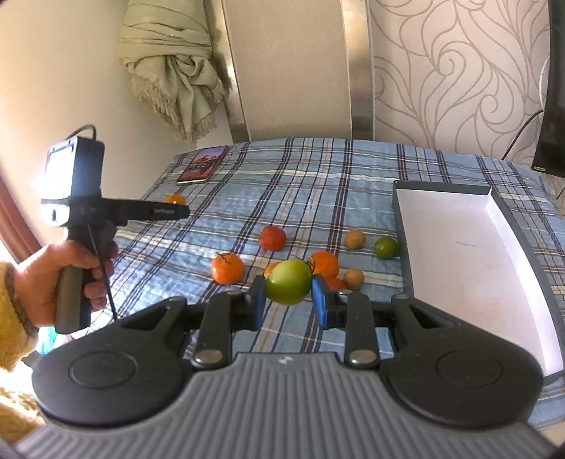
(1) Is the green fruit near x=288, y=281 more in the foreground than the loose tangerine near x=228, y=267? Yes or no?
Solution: Yes.
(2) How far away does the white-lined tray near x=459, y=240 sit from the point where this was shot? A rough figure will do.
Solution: Approximately 30 centimeters.
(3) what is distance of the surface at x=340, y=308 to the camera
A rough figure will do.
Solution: 9 centimeters.
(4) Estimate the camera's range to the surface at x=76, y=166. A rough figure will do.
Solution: Estimated at 16 centimeters.
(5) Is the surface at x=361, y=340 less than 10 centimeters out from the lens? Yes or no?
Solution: Yes.
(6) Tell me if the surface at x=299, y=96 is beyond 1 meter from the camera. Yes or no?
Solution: No.
